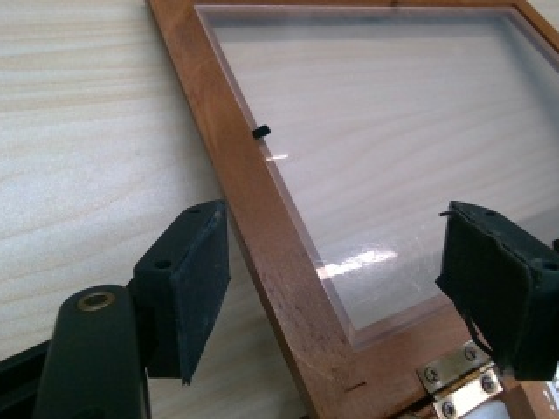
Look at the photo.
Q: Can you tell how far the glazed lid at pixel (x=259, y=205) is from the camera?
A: Depth: 12.2 centimetres.
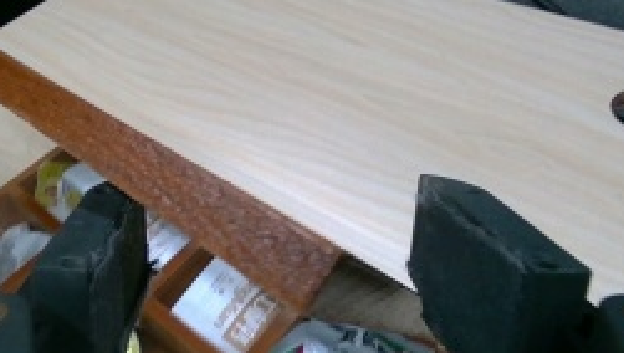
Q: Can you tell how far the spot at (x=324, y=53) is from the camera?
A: Depth: 46.0 centimetres.
